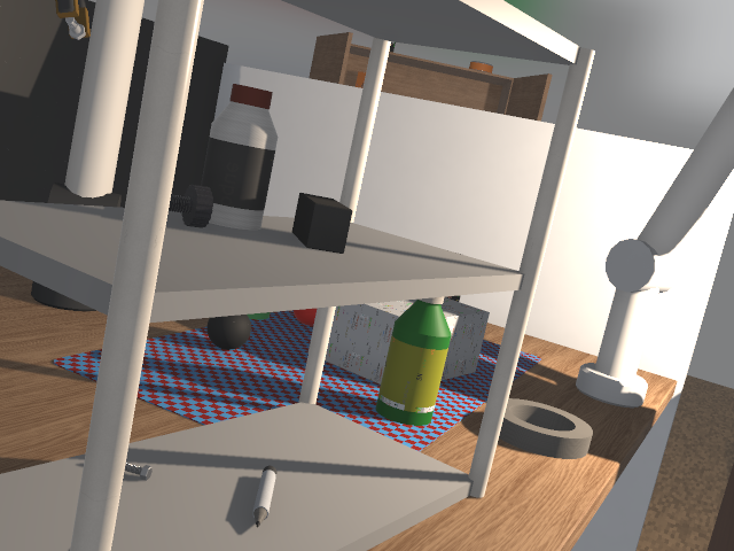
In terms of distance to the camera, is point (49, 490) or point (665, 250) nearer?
point (49, 490)

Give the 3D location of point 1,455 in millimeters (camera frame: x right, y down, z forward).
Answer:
(-278, 137, 617)

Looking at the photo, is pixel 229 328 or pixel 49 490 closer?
pixel 49 490

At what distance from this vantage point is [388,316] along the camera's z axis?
38.70 inches

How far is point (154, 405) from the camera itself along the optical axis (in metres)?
0.777

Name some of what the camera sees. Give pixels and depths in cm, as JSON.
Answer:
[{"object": "bottle", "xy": [414, 364], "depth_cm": 85.9}, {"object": "marker", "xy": [264, 495], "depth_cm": 58.4}]

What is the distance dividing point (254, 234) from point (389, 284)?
12.4 centimetres

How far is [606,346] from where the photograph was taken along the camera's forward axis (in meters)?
1.152

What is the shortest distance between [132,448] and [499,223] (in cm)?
99.6

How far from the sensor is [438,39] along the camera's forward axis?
685mm

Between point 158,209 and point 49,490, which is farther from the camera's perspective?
point 49,490

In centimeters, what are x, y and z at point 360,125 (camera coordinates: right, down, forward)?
(-0.6, -14.4, 78.1)

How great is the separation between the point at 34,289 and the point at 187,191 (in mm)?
563

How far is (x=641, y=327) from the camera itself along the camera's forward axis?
1131 mm

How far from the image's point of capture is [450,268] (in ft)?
2.066

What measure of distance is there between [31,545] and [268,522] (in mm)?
158

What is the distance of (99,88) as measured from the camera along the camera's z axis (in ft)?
3.363

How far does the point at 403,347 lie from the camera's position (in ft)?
2.830
